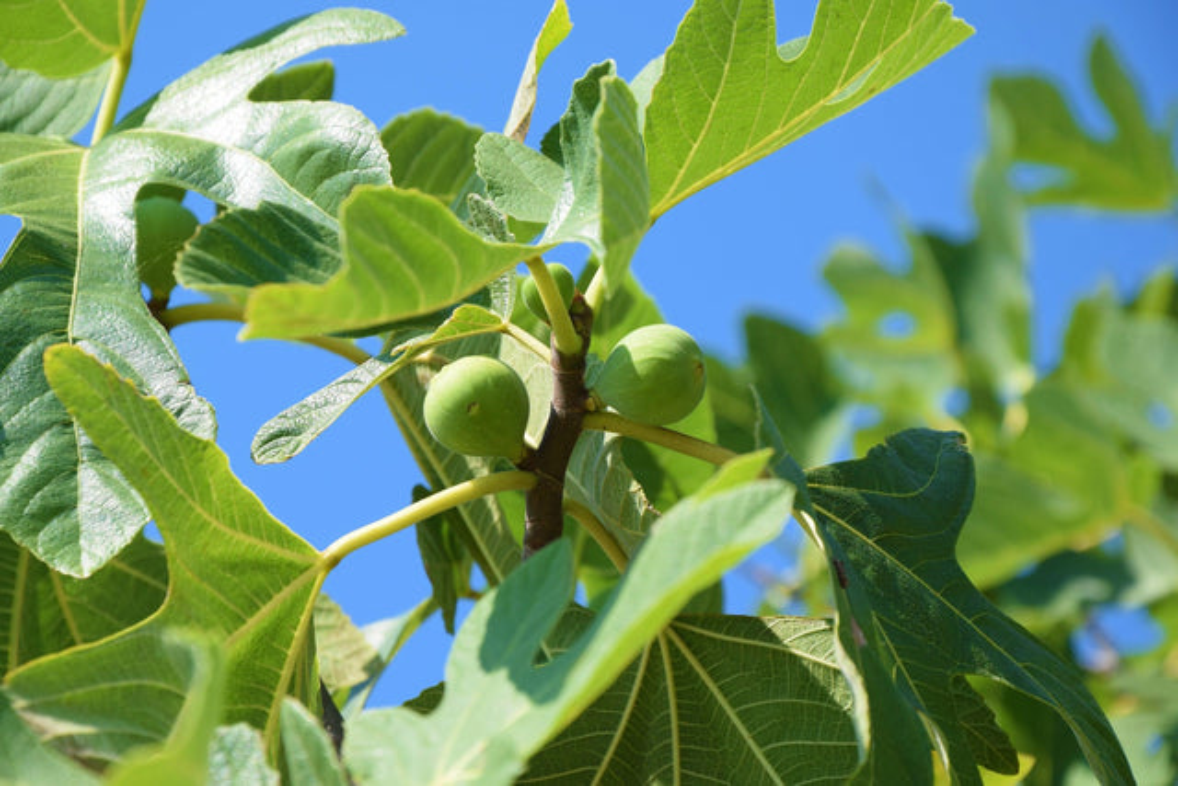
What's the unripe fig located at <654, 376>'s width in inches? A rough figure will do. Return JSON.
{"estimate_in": 1}
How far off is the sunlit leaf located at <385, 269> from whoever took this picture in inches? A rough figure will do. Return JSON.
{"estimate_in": 19}
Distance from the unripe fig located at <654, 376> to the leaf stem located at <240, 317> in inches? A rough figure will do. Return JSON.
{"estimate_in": 8}
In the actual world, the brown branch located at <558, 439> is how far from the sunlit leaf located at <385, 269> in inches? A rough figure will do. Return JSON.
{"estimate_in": 5}
